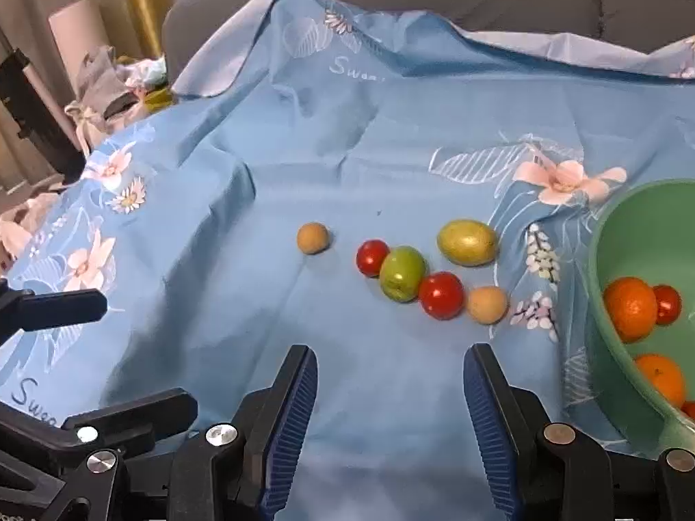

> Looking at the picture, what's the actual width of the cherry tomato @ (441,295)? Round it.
0.03 metres
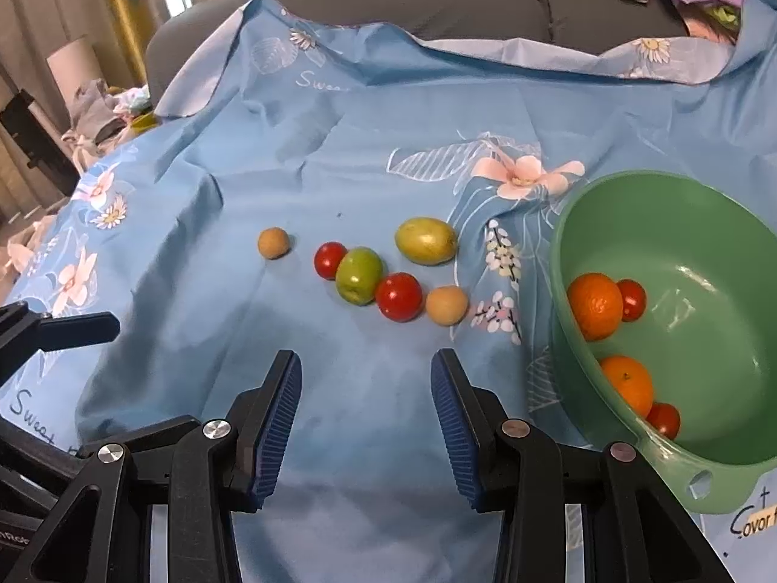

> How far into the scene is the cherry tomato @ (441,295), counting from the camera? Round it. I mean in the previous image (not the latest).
0.27 metres
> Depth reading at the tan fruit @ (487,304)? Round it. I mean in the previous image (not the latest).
0.27 metres
